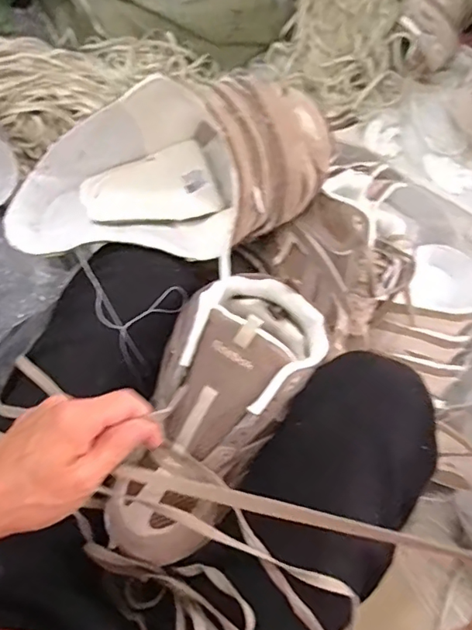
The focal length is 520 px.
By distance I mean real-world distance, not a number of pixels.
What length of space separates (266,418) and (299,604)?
4.92 inches

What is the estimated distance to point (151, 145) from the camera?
50.1cm

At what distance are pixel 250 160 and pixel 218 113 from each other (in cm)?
4.7

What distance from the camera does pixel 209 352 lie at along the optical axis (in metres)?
0.387

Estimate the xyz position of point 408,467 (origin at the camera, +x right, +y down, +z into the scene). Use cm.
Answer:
(12.0, 10.6, 36.9)

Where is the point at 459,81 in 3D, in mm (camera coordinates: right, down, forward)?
(411, -432, 979)

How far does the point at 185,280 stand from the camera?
44.0cm

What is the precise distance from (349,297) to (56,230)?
290 mm

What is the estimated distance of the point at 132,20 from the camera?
0.918 metres

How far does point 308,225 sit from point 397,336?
17.3cm

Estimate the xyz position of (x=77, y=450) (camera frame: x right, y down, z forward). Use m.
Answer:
(-0.093, 0.079, 0.299)

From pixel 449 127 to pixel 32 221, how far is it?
2.663 ft

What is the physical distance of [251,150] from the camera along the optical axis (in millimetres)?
447

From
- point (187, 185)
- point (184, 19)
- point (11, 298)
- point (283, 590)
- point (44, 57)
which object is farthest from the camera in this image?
point (184, 19)

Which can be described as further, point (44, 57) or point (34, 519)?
point (44, 57)

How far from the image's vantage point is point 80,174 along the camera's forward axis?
494 mm

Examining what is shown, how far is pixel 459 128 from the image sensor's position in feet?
3.160

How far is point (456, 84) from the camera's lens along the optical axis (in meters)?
0.981

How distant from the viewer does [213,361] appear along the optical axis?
0.385 metres

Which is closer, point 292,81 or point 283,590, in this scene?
point 283,590

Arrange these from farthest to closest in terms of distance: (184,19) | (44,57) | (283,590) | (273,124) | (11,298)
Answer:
(184,19) → (44,57) → (11,298) → (273,124) → (283,590)

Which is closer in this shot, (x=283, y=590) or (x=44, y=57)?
(x=283, y=590)

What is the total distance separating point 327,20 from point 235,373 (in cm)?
82.5
